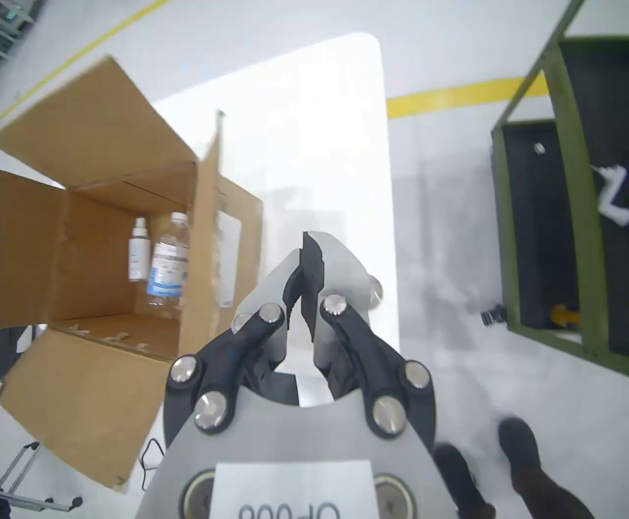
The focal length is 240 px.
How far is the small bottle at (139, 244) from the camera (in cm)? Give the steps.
Physical size ≈ 13.2 cm
Opposite edges: (139, 281), (140, 217)
Size in pixels = √((140 - 139)² + (281 - 217)²) = 64 px
Depth = focal length · physical size / size in pixels = 240 · 13.2 / 64 = 49.5 cm
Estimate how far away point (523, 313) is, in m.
0.663
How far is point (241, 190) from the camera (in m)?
0.363
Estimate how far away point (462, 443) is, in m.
0.768
